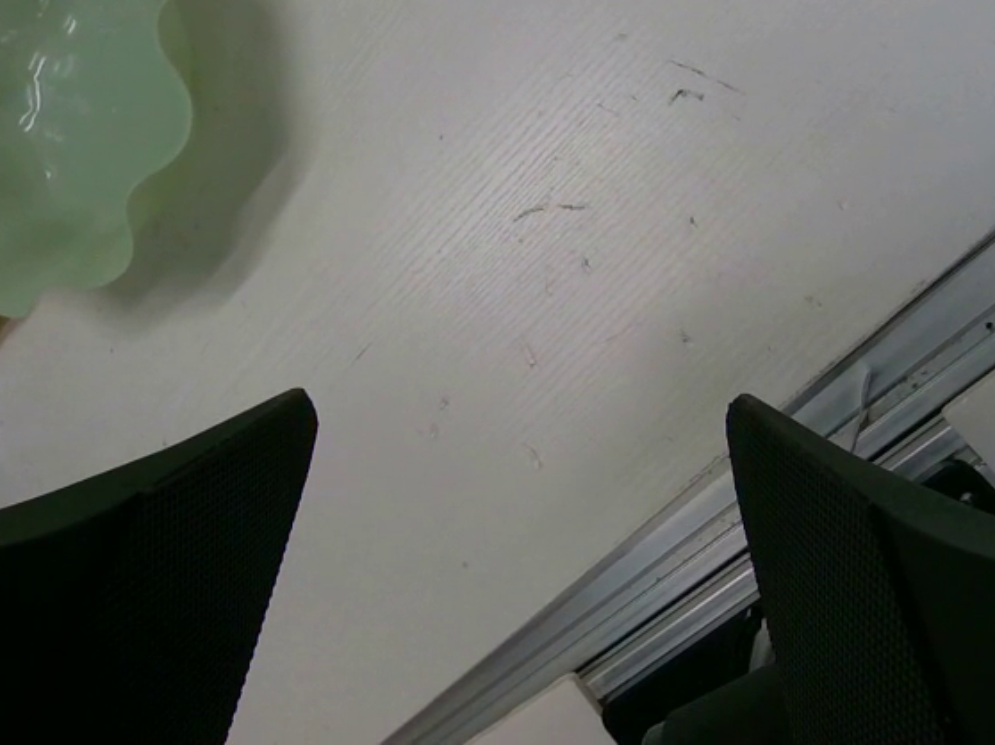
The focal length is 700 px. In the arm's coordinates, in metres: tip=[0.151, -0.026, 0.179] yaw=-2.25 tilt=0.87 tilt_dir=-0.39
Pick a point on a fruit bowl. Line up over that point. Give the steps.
Fruit bowl: at (81, 90)
Where the gripper would land: (654, 344)
Offset right in the image ≈ -0.332 m
Offset up in the image ≈ 0.136 m
Image right, in the arm's axes = (cos(yaw), sin(yaw)) = (cos(-2.25), sin(-2.25)) = (-0.628, -0.778)
Image up, in the arm's axes = (-sin(yaw), cos(yaw)) = (0.778, -0.628)
Move = offset right * image right + offset up * image up = -0.332 * (-0.628, -0.778) + 0.136 * (0.778, -0.628) = (0.314, 0.173) m
New position = tip + move = (0.151, -0.026) + (0.314, 0.173) = (0.465, 0.147) m
Distance to move = sqrt(0.314^2 + 0.173^2) = 0.359 m
Lined up before the move (within 0.02 m)? 0.359 >= 0.02, so no
